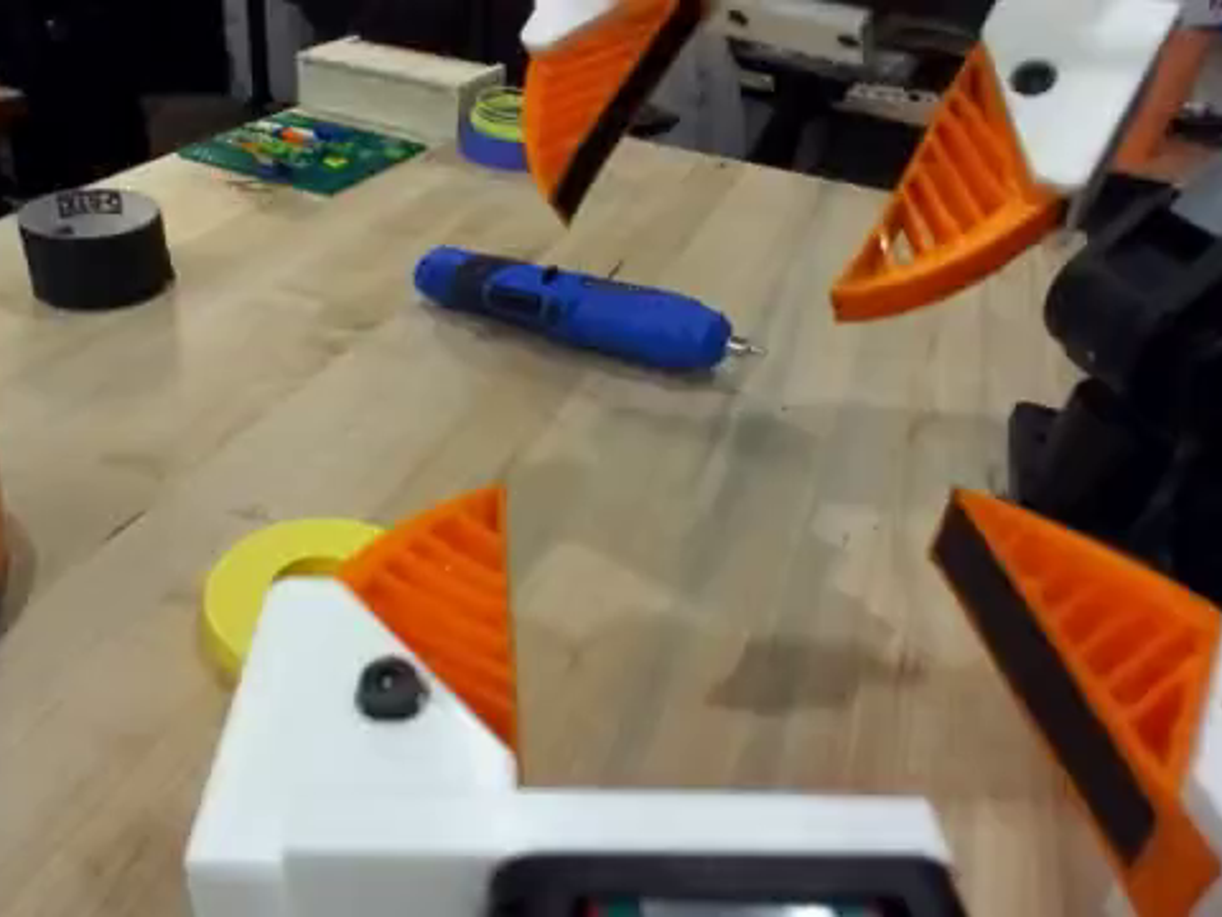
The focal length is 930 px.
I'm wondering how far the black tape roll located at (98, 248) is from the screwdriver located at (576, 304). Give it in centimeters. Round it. 29 centimeters
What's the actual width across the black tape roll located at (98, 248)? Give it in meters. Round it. I'd estimate 0.08 meters.
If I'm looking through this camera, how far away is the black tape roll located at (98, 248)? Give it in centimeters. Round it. 56 centimeters from the camera.
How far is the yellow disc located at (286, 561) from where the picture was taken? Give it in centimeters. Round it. 39 centimeters.
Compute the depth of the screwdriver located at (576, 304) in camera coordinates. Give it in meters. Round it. Close to 0.56 meters.
